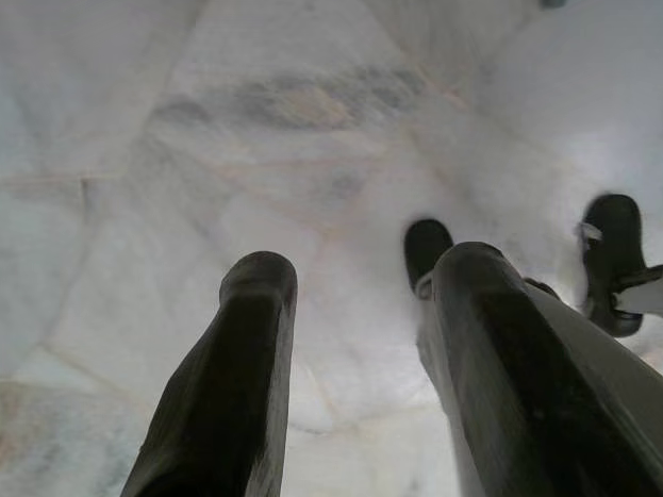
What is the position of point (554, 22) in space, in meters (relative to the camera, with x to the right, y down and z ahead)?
(0.270, -0.273, 0.511)

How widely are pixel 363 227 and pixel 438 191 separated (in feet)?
0.354

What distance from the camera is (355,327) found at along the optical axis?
1.914ft

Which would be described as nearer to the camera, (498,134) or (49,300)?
(498,134)

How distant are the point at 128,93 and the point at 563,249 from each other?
0.605 meters

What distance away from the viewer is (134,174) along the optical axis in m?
0.583

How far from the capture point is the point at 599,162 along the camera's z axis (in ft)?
1.745

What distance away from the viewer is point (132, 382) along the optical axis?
621mm

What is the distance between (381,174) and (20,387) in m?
0.611

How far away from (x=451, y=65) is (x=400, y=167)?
0.456 feet

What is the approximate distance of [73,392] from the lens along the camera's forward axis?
62.8 centimetres

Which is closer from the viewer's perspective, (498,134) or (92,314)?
(498,134)

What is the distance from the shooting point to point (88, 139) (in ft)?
1.906

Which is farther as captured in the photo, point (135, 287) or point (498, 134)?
point (135, 287)

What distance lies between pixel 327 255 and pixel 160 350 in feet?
0.913

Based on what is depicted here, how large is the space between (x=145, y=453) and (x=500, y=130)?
1.827 ft

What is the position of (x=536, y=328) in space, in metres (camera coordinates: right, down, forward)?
(0.032, 0.013, 0.067)

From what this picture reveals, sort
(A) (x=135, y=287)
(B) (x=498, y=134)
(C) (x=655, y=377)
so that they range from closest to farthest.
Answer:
(C) (x=655, y=377)
(B) (x=498, y=134)
(A) (x=135, y=287)

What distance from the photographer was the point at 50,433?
0.635m

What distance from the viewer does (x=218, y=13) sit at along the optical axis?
541 mm

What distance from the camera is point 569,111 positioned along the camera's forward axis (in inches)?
20.68

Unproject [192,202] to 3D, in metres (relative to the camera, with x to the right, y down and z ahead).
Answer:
(-0.189, -0.062, 0.582)

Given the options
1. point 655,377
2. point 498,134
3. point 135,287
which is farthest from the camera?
point 135,287
